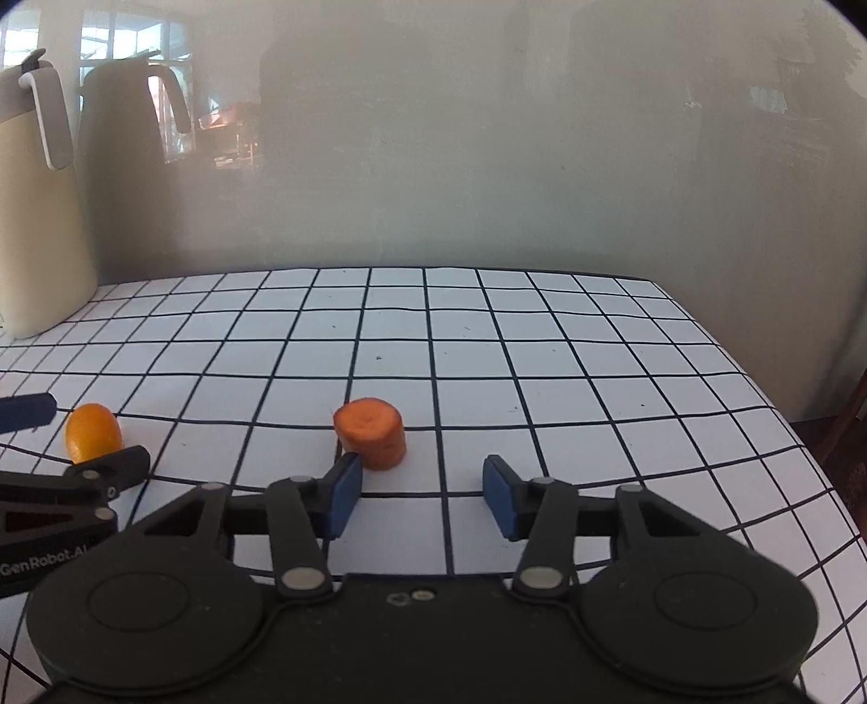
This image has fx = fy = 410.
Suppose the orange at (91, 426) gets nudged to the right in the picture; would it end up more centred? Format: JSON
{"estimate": "yes"}
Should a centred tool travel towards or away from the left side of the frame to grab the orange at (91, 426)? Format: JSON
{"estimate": "towards"}
